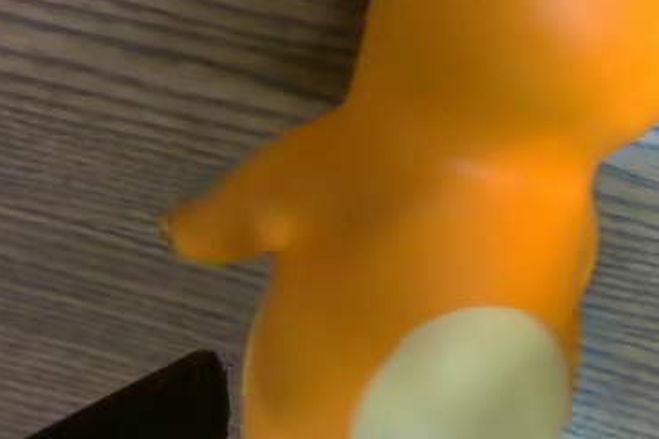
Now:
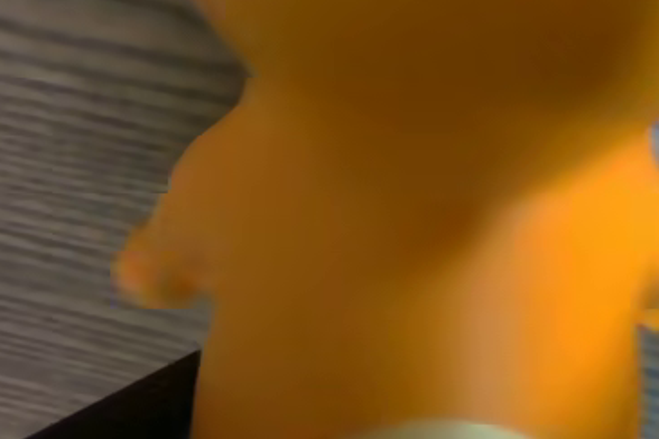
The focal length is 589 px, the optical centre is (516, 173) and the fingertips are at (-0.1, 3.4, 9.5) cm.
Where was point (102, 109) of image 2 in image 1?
[196, 143]
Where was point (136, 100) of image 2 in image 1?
[220, 138]
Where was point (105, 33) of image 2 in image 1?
[204, 90]
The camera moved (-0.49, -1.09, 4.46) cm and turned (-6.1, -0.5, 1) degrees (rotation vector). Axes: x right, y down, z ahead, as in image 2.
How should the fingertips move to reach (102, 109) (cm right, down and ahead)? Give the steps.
Same point in image 1: (196, 143)
Lens distortion: small
Corrected for the turn = (196, 143) rotated by (6.1, 0.5, -1) degrees = (198, 85)
Shift in x = 198 - 102 = 96 px
Pixels from centre = 198 - 516 = -318 px
Depth = (focal length * move right - pixels from centre * move ahead) / shift = (589 * (-0.49) - (-318) * 4.46) / 96 = (-288.61 - (-1418.28)) / 96 = 1129.67 / 96 = 11.8 cm
Right of the camera = (x - centre x) * depth / focal length = (102 - 516) * 11.8 / 589 = -8.3 cm
Down from the camera = (y - centre y) * depth / focal length = (109 - 173) * 11.8 / 589 = -1.3 cm
Offset = (right, down, depth) - fingertips = (-8.3, -1.3, 11.8) - (-0.1, 3.4, 9.5) = (-8.2, -4.7, 2.3) cm
Between the fingers? no
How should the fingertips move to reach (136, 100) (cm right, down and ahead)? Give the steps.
Same point in image 1: (220, 138)
Lens distortion: small
Corrected for the turn = (220, 138) rotated by (6.1, 0.5, -1) degrees = (222, 80)
Shift in x = 222 - 136 = 86 px
Pixels from centre = 222 - 516 = -294 px
Depth = (focal length * move right - pixels from centre * move ahead) / shift = (589 * (-0.49) - (-294) * 4.46) / 86 = (-288.61 - (-1311.24)) / 86 = 1022.63 / 86 = 11.9 cm
Right of the camera = (x - centre x) * depth / focal length = (136 - 516) * 11.9 / 589 = -7.7 cm
Down from the camera = (y - centre y) * depth / focal length = (100 - 173) * 11.9 / 589 = -1.5 cm
Offset = (right, down, depth) - fingertips = (-7.7, -1.5, 11.9) - (-0.1, 3.4, 9.5) = (-7.6, -4.9, 2.4) cm
Between the fingers? no
